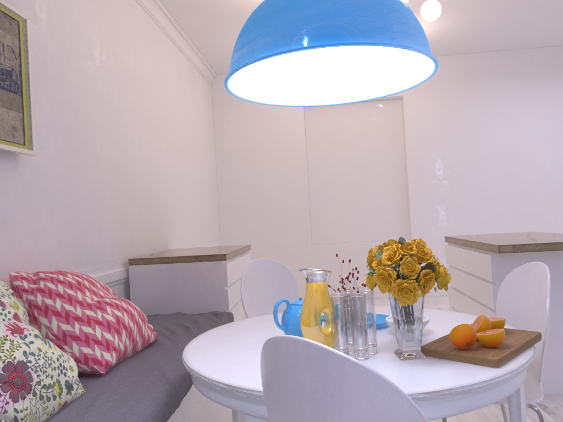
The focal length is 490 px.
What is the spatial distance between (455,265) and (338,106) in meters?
3.28

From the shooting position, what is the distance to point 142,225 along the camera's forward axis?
11.8 feet

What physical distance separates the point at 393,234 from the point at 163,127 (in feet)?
10.7

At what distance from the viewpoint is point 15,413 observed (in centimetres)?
129

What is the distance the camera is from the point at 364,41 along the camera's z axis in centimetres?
105

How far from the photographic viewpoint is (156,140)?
4033 mm

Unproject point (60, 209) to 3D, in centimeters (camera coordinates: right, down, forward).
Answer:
(-113, -1, 250)

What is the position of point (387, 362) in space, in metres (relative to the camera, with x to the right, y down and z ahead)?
(0.30, 0.43, 1.37)

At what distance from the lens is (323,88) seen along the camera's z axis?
1584mm

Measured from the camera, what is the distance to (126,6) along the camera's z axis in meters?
3.55

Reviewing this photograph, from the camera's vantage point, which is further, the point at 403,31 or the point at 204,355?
the point at 204,355

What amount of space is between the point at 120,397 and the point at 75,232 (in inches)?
49.7

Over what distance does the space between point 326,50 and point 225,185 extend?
4745 mm

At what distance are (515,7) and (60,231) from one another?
4.50 m

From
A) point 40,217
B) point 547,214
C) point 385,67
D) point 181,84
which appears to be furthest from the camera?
point 547,214

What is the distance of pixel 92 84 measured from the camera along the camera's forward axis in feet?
9.65

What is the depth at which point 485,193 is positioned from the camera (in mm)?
5915

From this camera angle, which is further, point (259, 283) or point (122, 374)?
point (259, 283)

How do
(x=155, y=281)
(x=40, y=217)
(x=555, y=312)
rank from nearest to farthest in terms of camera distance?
(x=40, y=217) → (x=555, y=312) → (x=155, y=281)

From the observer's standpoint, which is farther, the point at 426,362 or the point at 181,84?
the point at 181,84

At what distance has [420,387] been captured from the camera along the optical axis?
1158 millimetres

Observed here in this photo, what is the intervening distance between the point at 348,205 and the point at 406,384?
5.07m

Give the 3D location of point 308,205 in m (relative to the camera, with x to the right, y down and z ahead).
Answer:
(0.34, -0.07, 6.10)
